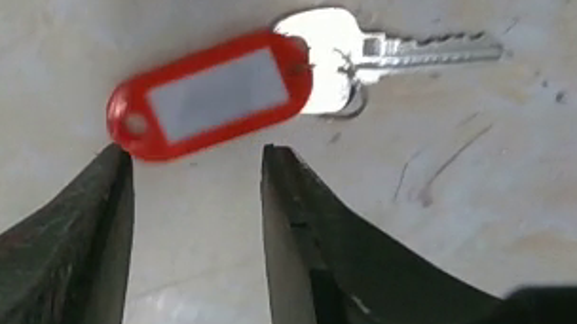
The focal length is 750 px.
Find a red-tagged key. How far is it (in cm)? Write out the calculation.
Position in the image: (243, 86)
Edge pixels: (110, 132), (308, 62)
Size in the image = √((308 - 110)² + (132 - 62)²) = 210 px
True size ≈ 4.8 cm
Depth = focal length × true size / size in the image = 750 × 4.8 / 210 = 17.1 cm
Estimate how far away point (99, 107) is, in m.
0.17
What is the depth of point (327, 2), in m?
0.16
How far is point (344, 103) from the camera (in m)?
0.17
